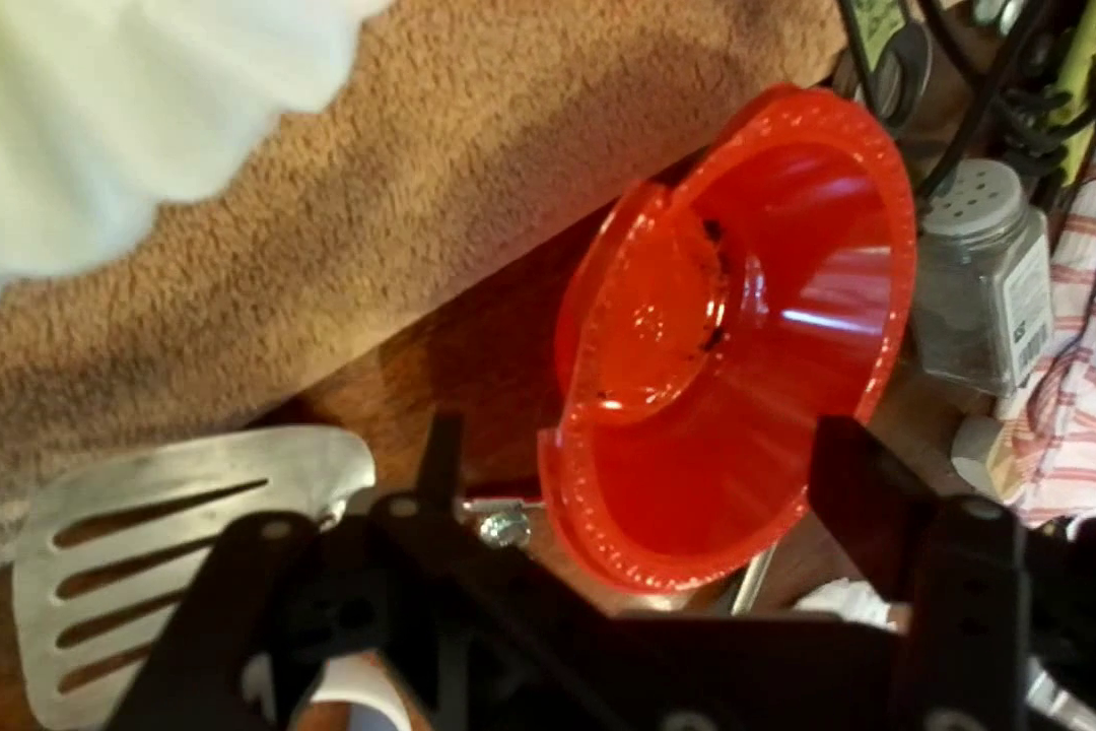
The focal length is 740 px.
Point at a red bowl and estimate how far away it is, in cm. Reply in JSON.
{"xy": [733, 311], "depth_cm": 24.0}
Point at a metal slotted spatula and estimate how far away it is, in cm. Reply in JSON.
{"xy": [129, 519], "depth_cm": 14.8}
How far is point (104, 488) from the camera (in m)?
0.137
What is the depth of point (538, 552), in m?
0.268
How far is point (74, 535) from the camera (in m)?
0.139
